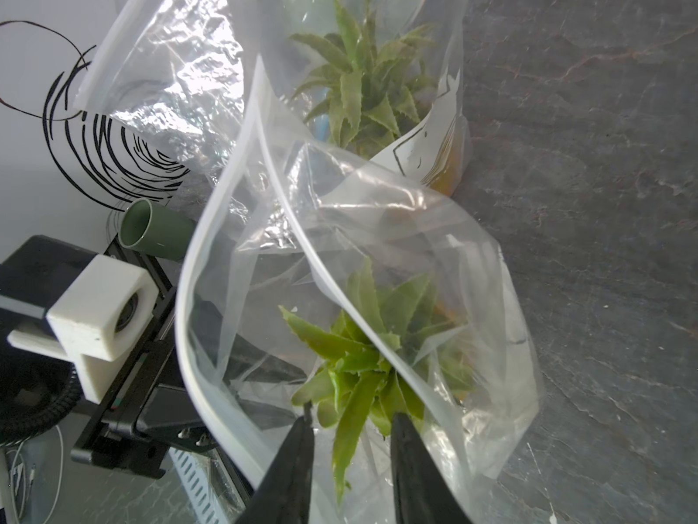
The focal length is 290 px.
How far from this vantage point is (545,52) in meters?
0.343

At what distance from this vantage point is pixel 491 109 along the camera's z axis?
354 mm

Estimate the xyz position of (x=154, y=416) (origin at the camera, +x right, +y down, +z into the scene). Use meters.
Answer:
(-0.103, 0.077, 0.157)

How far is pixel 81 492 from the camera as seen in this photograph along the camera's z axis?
48.3cm

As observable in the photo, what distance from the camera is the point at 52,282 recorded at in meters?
0.121

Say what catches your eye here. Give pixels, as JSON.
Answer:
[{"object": "pineapple", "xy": [367, 344]}]

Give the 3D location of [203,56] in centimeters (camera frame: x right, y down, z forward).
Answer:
(-7.7, -10.1, 15.5)

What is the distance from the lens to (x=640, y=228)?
270mm

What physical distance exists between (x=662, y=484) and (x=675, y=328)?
116 mm

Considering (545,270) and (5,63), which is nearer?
(545,270)

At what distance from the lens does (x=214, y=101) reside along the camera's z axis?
0.550ft

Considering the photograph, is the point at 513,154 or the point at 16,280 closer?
the point at 16,280

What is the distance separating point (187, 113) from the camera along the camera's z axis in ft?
0.571

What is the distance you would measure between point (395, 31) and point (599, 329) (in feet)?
0.952

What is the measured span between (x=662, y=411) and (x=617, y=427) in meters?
0.034

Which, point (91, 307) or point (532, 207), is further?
point (532, 207)

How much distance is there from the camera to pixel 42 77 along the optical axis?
1.409ft

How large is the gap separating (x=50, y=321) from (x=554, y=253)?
37.2cm
